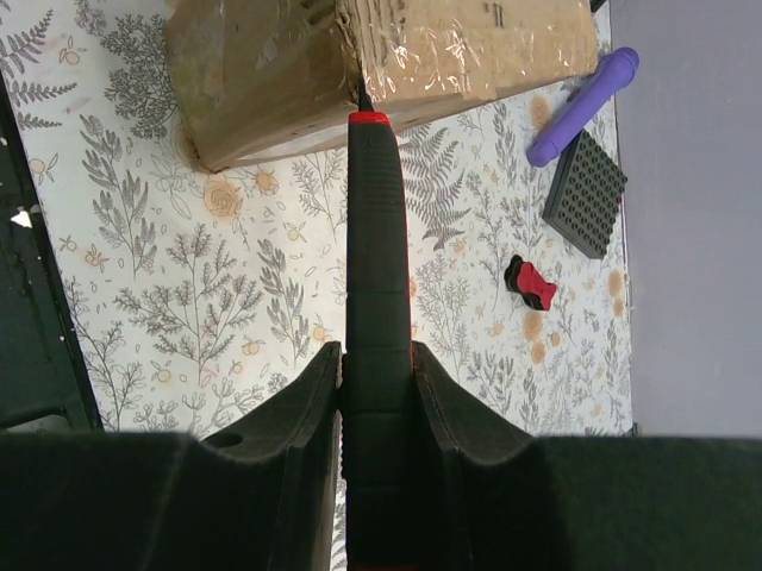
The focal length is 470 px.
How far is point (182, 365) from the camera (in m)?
0.349
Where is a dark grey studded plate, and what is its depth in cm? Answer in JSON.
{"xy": [584, 202], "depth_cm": 60.1}
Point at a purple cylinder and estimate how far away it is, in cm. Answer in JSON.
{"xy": [617, 68], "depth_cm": 59.7}
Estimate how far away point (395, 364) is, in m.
0.112
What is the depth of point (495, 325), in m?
0.551
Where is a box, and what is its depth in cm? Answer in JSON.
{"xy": [266, 71], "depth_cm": 21.4}
